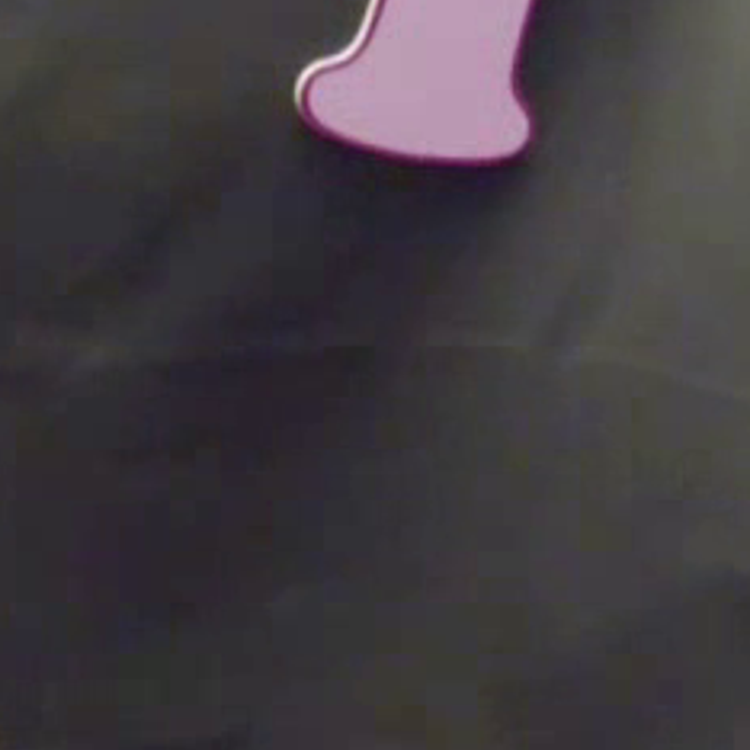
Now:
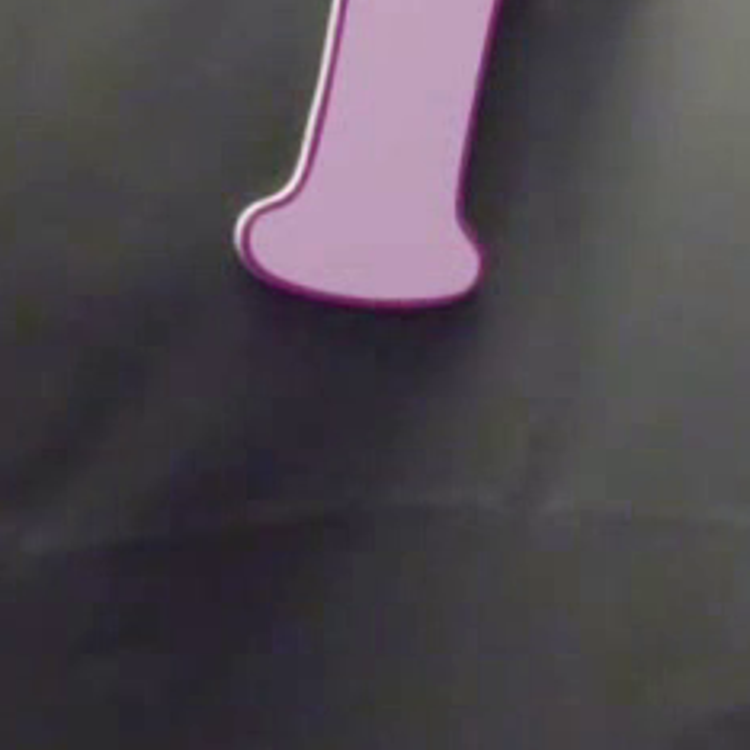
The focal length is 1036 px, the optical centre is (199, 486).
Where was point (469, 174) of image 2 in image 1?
[527, 47]
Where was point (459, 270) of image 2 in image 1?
[509, 135]
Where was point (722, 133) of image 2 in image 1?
out of view
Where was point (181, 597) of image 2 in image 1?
[222, 421]
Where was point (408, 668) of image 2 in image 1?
[424, 499]
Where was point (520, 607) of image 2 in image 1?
[533, 453]
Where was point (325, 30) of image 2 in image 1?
out of view
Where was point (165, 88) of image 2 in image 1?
out of view
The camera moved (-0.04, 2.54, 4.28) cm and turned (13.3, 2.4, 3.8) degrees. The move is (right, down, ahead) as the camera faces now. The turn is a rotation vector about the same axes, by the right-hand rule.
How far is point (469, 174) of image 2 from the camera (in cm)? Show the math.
Same point in image 1: (527, 47)
Lens distortion: too large to triangulate
Depth ≈ 49.1 cm
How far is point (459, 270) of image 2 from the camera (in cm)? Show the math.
Same point in image 1: (509, 135)
Lens distortion: too large to triangulate
Depth ≈ 49.7 cm
